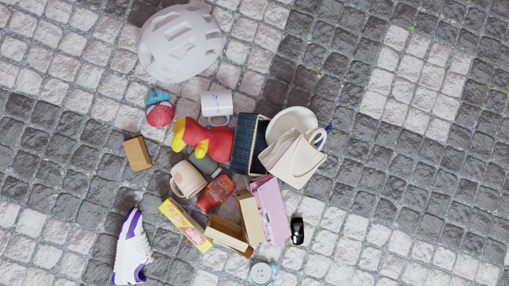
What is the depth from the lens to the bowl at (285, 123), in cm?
116.0
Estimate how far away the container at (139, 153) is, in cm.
115.4
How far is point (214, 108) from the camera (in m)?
1.13
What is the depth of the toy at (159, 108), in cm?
116.7
